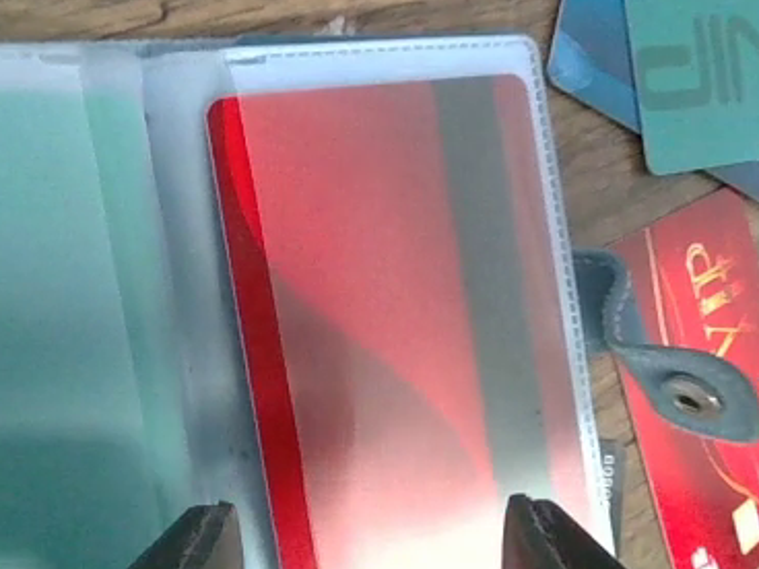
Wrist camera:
**A curtain is raised over the photo from its bottom edge. Which of the red credit card near (x=729, y=501) or the teal card near (x=739, y=17) gets covered first?**
The red credit card.

**With y measured upward from the image's bottom edge, is the y of the teal card near (x=739, y=17) greater than the y of the red credit card near (x=729, y=501)?**
Yes.

**Say the teal card near (x=739, y=17) is blown leftward. Does it drift toward the middle or the edge of the image?**
The middle.

**Were the teal card near (x=739, y=17) moved across to the gripper's other side, would it appear right of the gripper in the image?**
No.

